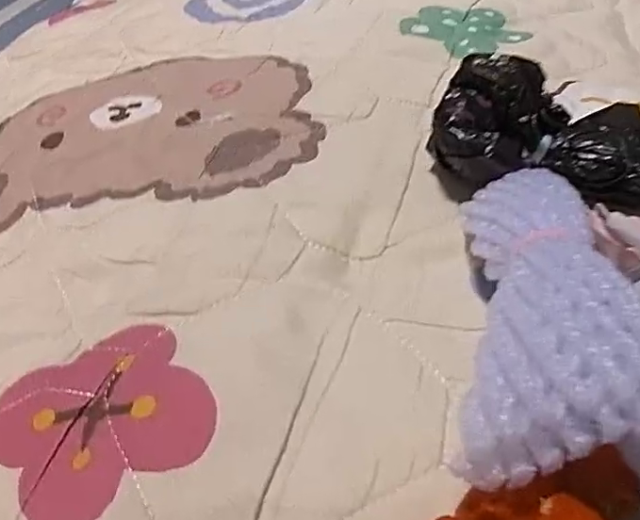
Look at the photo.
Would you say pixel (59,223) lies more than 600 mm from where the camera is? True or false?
false
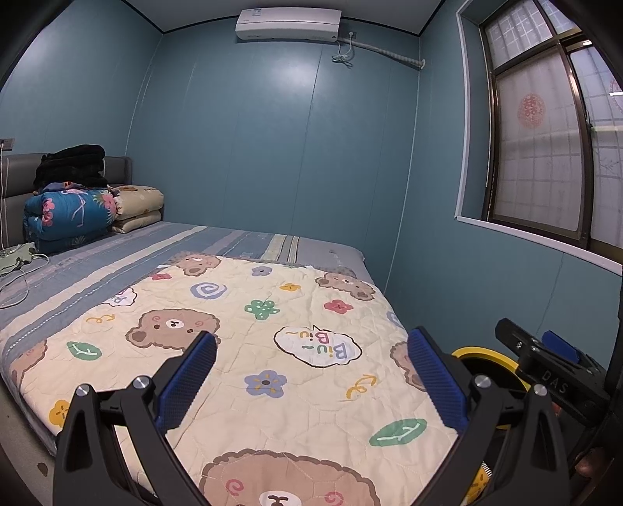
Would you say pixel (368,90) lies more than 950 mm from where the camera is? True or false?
true
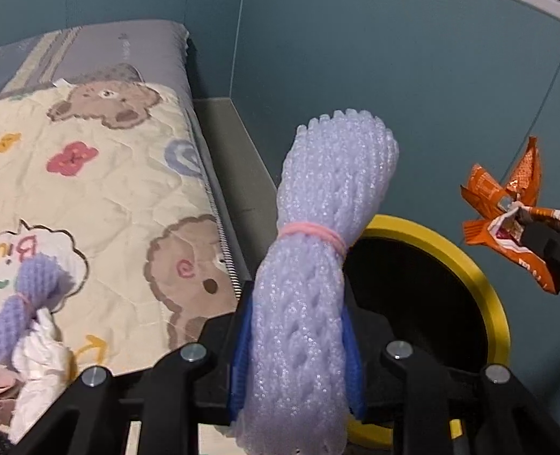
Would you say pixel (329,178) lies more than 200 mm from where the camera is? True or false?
false
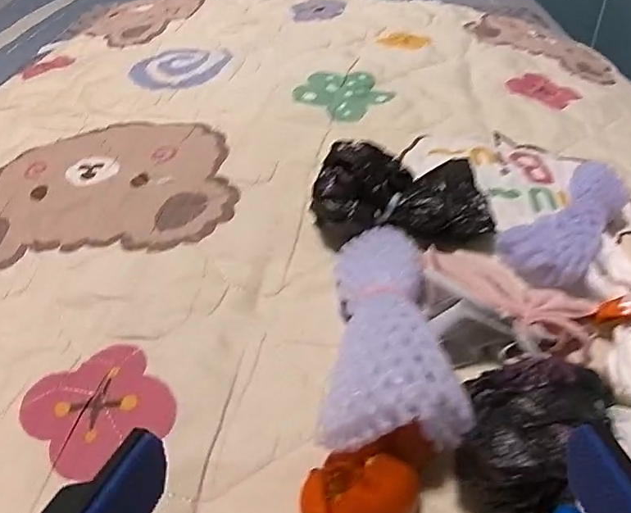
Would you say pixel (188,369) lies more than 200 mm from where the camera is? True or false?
true
